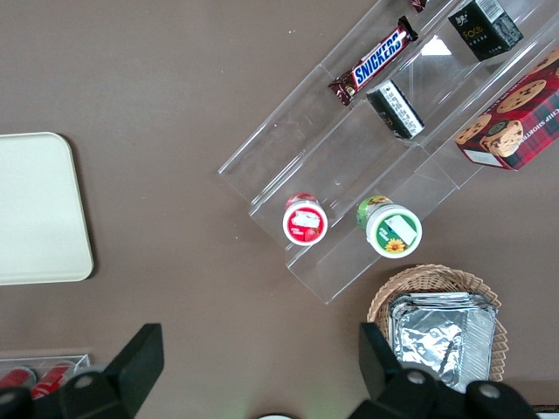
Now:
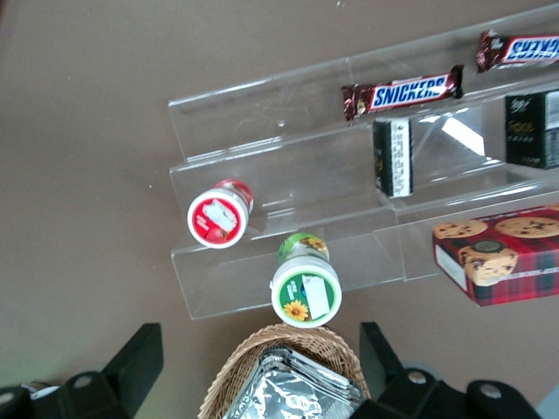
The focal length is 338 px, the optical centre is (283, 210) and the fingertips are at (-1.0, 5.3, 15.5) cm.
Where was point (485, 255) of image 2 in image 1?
[498, 134]
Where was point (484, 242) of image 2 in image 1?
[493, 126]
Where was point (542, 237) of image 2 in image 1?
[532, 98]
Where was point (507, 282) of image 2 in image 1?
[525, 143]
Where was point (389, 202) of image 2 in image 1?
[412, 142]
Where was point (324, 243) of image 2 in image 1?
[385, 197]
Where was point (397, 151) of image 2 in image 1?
[396, 105]
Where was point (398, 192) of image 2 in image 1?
[414, 131]
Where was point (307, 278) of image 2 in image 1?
[389, 220]
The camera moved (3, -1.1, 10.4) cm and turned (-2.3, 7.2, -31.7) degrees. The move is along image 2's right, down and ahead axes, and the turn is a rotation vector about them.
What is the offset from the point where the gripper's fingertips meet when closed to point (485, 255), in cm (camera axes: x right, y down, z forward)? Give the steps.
Same point in image 1: (498, 134)
Lens distortion: small
Corrected for the turn = (498, 134) rotated by (2.3, -7.2, 31.7) degrees = (455, 232)
Shift in x = 455 - 485 = -30 px
Pixels from centre = 455 - 283 = 172 px
Depth = (focal length × move right - pixels from centre × move ahead) / shift = (338 × 3 - 172 × 10.4) / (-30) = (1014 - 1788.8) / (-30) = -774.8 / (-30) = 25.8 cm
Right of the camera ≈ 15.6 cm
Down from the camera ≈ 3.5 cm
From the fingertips = (right, down, depth) - fingertips = (15.6, 3.5, 25.8) - (-1.0, 5.3, 15.5) = (16.6, -1.8, 10.3) cm
Between the fingers? no
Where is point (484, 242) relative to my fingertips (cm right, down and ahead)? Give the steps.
Same point in image 1: (493, 126)
Lens distortion: small
Corrected for the turn = (493, 126) rotated by (2.3, -7.2, 31.7) degrees = (455, 223)
Shift in x = 455 - 484 = -29 px
Pixels from centre = 455 - 283 = 172 px
Depth = (focal length × move right - pixels from centre × move ahead) / shift = (338 × 3 - 172 × 10.4) / (-29) = (1014 - 1788.8) / (-29) = -774.8 / (-29) = 26.7 cm
Right of the camera ≈ 16.1 cm
Down from the camera ≈ 2.6 cm
From the fingertips = (right, down, depth) - fingertips = (16.1, 2.6, 26.7) - (-1.0, 5.3, 15.5) = (17.1, -2.7, 11.2) cm
Between the fingers? no
